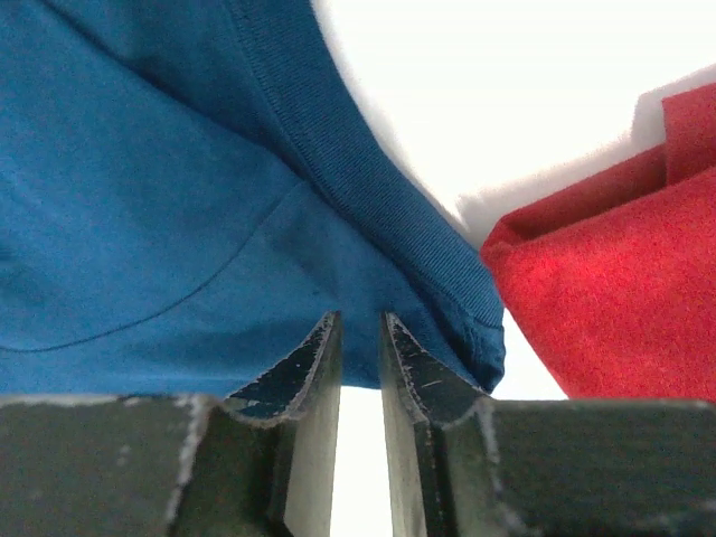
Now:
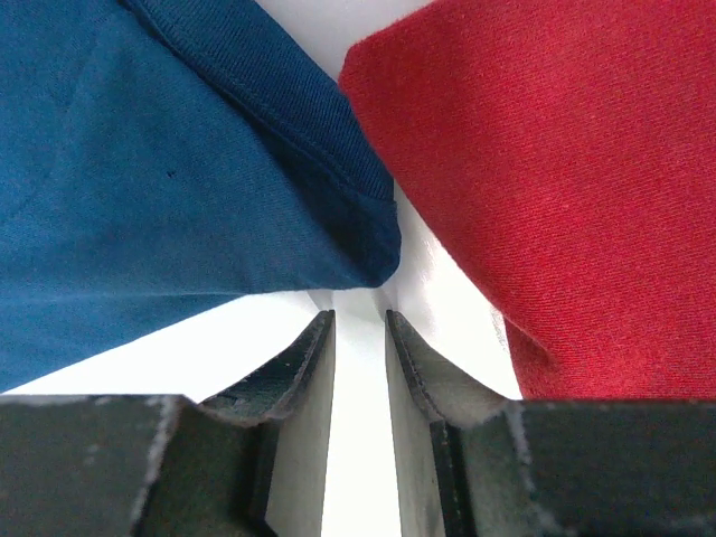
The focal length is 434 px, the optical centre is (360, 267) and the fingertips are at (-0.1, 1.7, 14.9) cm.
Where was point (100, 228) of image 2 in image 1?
[243, 328]
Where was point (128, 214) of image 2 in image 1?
[272, 319]
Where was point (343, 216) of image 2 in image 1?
[460, 335]
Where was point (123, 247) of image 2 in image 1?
[264, 344]
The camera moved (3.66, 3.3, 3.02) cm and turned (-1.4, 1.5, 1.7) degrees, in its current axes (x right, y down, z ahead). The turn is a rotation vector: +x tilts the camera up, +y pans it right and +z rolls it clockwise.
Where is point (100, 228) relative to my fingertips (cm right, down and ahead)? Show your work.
Match in image 1: (243, 328)
Lens distortion: small
Corrected for the turn = (243, 328) rotated by (1.4, -1.5, -1.7) degrees = (233, 321)
Disparity in x = 233 − 100 = 133 px
Pixels from centre = 233 − 360 = -127 px
Depth = (focal length × move right − pixels from centre × move ahead) ÷ disparity = (434 × 3.66 − (-127) × 3.02) ÷ 133 = (1588.44 − (-383.54)) ÷ 133 = 1971.98 ÷ 133 = 14.8 cm
Right of the camera = (x − centre x) × depth ÷ focal length = (100 − 360) × 14.8 ÷ 434 = -8.9 cm
Down from the camera = (y − centre y) × depth ÷ focal length = (228 − 267) × 14.8 ÷ 434 = -1.3 cm
From the fingertips = (right, down, depth) − fingertips = (-8.9, -1.3, 14.8) − (-0.1, 1.7, 14.9) = (-8.8, -3.0, -0.1) cm
Between the fingers? no
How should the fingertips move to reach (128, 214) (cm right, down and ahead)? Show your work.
Match in image 1: (272, 319)
Lens distortion: small
Corrected for the turn = (272, 319) rotated by (1.4, -1.5, -1.7) degrees = (262, 311)
Disparity in x = 262 − 128 = 134 px
Pixels from centre = 262 − 360 = -98 px
Depth = (focal length × move right − pixels from centre × move ahead) ÷ disparity = (434 × 3.66 − (-98) × 3.02) ÷ 134 = (1588.44 − (-295.96)) ÷ 134 = 1884.4 ÷ 134 = 14.1 cm
Right of the camera = (x − centre x) × depth ÷ focal length = (128 − 360) × 14.1 ÷ 434 = -7.5 cm
Down from the camera = (y − centre y) × depth ÷ focal length = (214 − 267) × 14.1 ÷ 434 = -1.7 cm
From the fingertips = (right, down, depth) − fingertips = (-7.5, -1.7, 14.1) − (-0.1, 1.7, 14.9) = (-7.4, -3.4, -0.8) cm
Between the fingers? no
